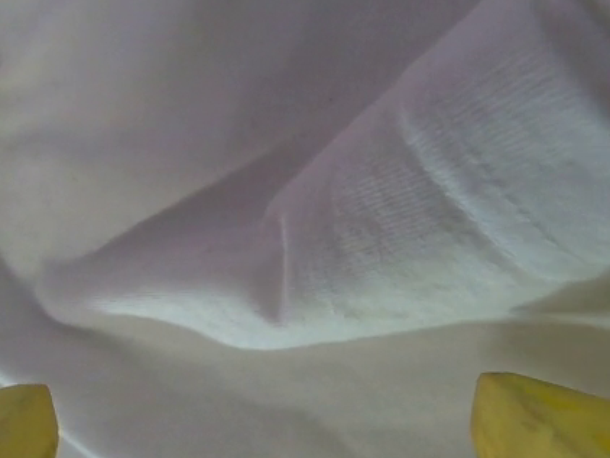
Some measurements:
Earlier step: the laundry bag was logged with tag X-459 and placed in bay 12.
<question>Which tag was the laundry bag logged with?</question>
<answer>The laundry bag was logged with tag X-459.</answer>
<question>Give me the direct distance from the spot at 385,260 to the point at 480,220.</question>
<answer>1.6 centimetres.</answer>
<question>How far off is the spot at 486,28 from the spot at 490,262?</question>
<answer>2.9 centimetres.</answer>
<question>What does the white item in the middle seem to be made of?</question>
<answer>It seems to be made of a soft knitted fabric.</answer>
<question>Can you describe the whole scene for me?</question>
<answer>A white, fine-ribbed piece of fabric stretches from the upper right toward the left, narrowing as it goes, with a crease and a seam-like line across it. It rests on a pale, softly wrinkled cloth in dim light. Two yellow gripper tips show at the bottom left and bottom right corners.</answer>
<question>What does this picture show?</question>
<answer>A white piece of knitted fabric, which looks like a sock or part of a garment, lies on a pale cloth surface between two yellow gripper tips.</answer>
